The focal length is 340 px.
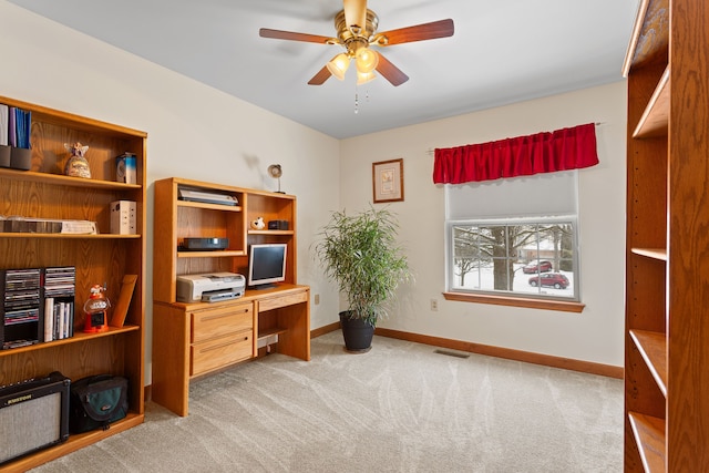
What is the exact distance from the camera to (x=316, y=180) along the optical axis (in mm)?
4273

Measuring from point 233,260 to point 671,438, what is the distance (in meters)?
3.10

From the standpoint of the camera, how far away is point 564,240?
3.21 metres

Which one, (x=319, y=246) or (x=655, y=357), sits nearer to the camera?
(x=655, y=357)

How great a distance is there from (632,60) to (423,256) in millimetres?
2763

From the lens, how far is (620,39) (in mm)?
2299

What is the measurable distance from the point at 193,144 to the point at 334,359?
2.37 m

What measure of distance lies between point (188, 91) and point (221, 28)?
0.88 meters

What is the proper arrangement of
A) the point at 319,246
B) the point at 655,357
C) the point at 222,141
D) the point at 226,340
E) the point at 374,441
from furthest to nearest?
1. the point at 319,246
2. the point at 222,141
3. the point at 226,340
4. the point at 374,441
5. the point at 655,357

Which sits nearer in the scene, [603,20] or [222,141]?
[603,20]

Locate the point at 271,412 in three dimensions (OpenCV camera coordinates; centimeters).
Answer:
(-57, 123, 238)

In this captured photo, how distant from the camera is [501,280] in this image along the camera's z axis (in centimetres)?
354

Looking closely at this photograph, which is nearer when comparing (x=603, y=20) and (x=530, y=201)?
(x=603, y=20)

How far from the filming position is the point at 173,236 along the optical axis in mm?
2488

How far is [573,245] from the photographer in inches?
124

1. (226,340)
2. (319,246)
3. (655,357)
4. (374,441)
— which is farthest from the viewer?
(319,246)

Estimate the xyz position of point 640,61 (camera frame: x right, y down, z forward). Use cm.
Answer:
(115, -70, 137)

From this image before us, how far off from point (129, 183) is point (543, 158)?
3396 millimetres

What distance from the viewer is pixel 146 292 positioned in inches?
103

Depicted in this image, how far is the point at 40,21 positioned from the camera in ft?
6.89

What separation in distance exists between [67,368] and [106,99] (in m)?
1.83

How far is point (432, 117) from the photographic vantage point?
12.5ft

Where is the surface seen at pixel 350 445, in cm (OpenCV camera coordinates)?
(-2, 123, 202)
